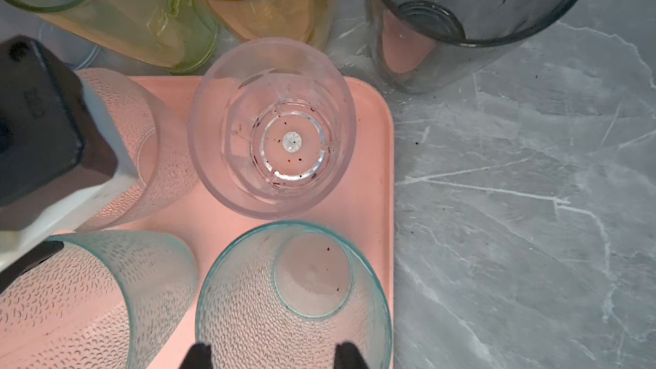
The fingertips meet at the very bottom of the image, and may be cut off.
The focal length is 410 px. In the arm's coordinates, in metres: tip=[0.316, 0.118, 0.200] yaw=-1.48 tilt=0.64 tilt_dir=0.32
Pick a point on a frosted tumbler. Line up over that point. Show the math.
Frosted tumbler: at (266, 351)
Where the gripper would land: (330, 259)
Offset right in the picture ≈ -0.019 m
Offset up in the picture ≈ -0.021 m
Picture right, in the arm's axes = (cos(yaw), sin(yaw)) = (cos(-1.48), sin(-1.48)) = (0.091, -0.996)
Picture up, in the arm's axes = (-sin(yaw), cos(yaw)) = (0.996, 0.091)
Move = offset right × picture right + offset up × picture up = -0.019 × (0.091, -0.996) + (-0.021) × (0.996, 0.091) = (-0.023, 0.017) m
Target = tip + move = (0.316, 0.118) + (-0.023, 0.017) = (0.293, 0.135) m
Distance to move = √((-0.023)² + 0.017²) = 0.029 m
Lined up to begin with (within 0.02 m)? 0.029 ≥ 0.02, so no
